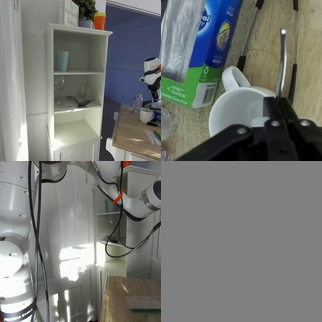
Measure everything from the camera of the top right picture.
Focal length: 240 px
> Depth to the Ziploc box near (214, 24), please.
333 mm
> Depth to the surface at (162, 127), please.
408 mm
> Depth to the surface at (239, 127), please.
122 mm
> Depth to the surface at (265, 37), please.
394 mm
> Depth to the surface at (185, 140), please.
442 mm
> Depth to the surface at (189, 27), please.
358 mm
